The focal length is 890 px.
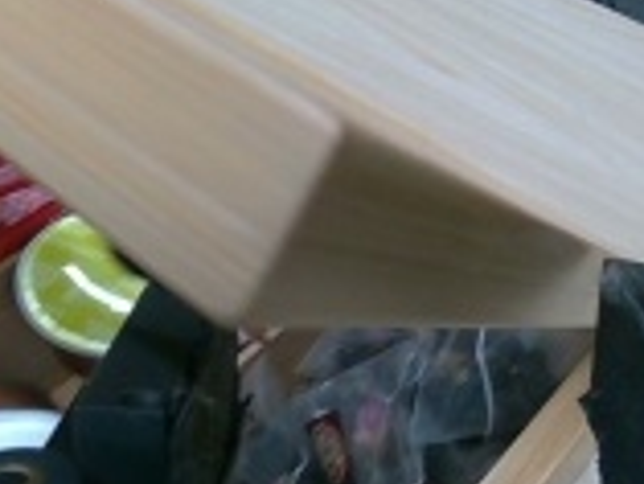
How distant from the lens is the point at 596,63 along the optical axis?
46.1 centimetres

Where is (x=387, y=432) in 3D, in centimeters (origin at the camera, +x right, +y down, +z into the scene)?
(1.7, 4.9, 22.6)

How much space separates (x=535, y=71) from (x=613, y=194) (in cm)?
9.2

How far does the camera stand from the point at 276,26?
0.466 metres

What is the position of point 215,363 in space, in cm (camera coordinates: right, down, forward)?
(-0.9, 1.1, 7.8)

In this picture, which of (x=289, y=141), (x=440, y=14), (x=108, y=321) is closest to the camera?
(x=289, y=141)

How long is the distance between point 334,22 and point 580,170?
15.4 centimetres

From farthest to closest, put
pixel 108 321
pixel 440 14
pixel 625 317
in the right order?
pixel 440 14, pixel 108 321, pixel 625 317

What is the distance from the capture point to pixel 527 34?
1.563 ft

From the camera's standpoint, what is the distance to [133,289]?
0.799ft

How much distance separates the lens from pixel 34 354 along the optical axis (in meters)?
0.273

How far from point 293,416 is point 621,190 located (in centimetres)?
22.3

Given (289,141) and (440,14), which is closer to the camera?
(289,141)

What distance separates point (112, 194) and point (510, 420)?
0.682 feet

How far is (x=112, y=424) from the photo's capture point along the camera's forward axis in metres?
0.065

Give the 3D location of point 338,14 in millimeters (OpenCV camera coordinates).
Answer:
(9, -121, 477)

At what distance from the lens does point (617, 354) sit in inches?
3.35

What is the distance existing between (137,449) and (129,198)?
2.0 centimetres

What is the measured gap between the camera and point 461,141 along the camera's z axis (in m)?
0.411

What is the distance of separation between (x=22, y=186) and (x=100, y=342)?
0.069m

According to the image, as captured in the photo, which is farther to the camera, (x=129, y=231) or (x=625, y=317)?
(x=625, y=317)

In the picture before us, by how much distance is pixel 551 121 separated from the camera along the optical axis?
1.399ft

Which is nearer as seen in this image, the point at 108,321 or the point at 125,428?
the point at 125,428
